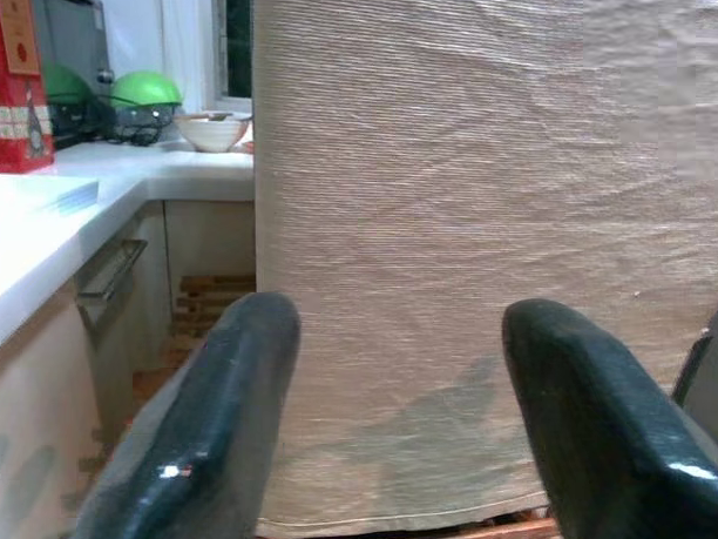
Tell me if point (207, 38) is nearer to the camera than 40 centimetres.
Nope

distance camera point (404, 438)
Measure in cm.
Close to 31.4 centimetres.

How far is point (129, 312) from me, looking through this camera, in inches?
25.2 inches, roughly.

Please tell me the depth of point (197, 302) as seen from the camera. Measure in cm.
Roughly 70.9 centimetres.

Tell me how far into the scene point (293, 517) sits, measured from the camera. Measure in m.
Somewhere near 0.319 metres.

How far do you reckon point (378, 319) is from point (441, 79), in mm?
About 133 millimetres.

